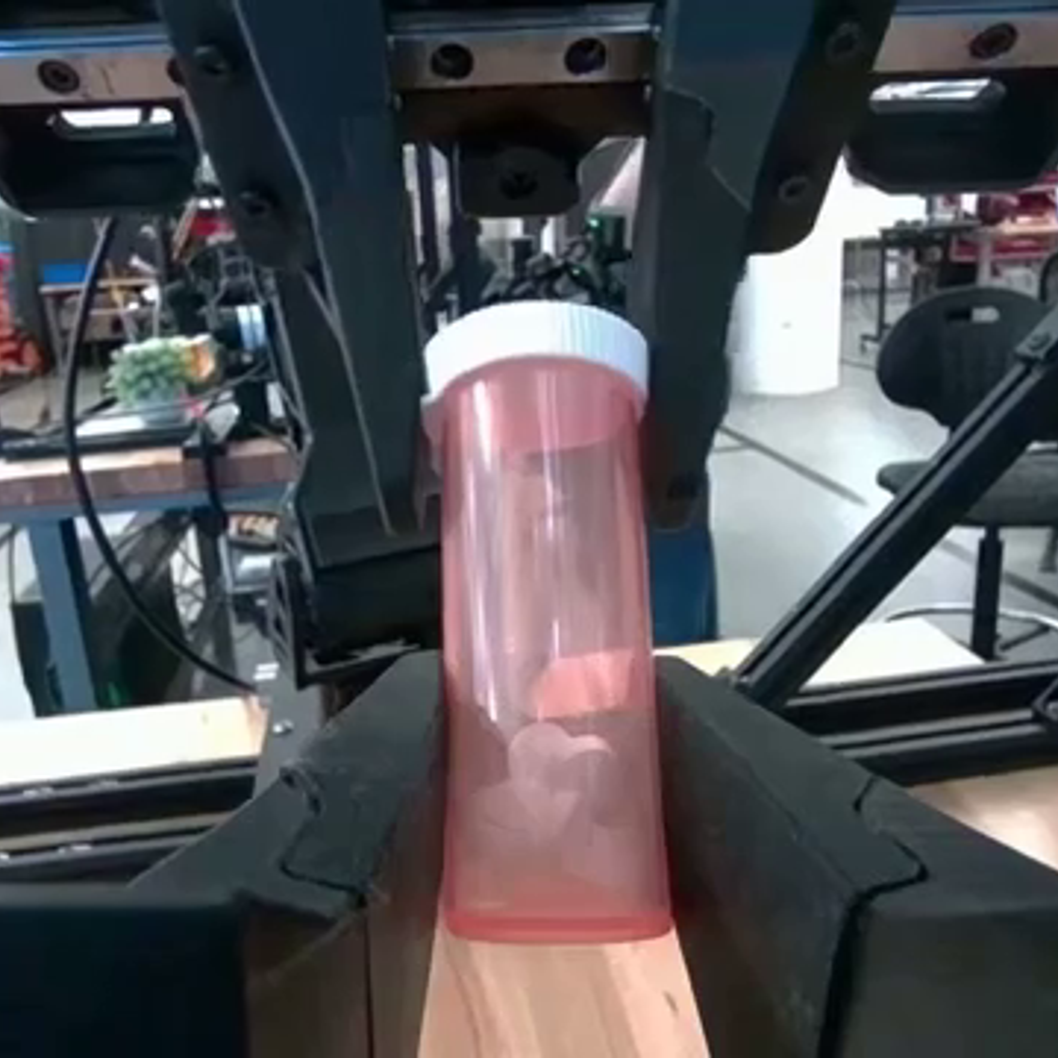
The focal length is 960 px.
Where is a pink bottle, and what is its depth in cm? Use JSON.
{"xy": [556, 880], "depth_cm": 8.8}
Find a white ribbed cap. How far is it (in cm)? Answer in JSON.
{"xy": [521, 327], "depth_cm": 10.9}
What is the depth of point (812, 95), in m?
0.133
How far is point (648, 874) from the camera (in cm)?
9.0
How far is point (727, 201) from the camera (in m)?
0.130
